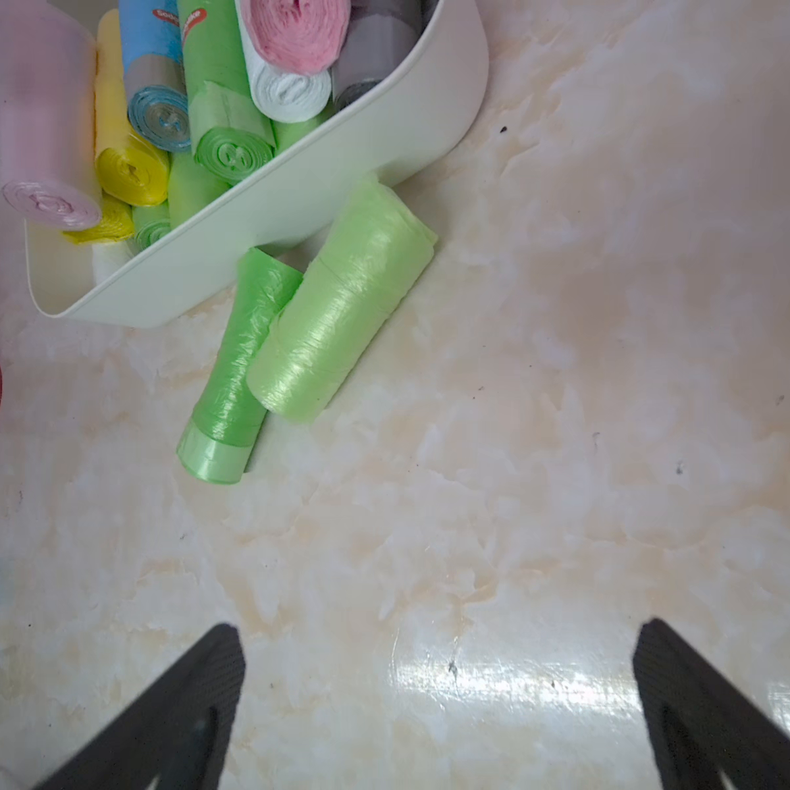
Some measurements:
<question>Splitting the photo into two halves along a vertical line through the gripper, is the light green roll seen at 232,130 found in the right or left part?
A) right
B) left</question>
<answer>B</answer>
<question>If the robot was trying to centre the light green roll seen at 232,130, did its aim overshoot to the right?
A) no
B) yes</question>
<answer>B</answer>
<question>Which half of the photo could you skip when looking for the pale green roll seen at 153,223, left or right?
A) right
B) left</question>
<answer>A</answer>
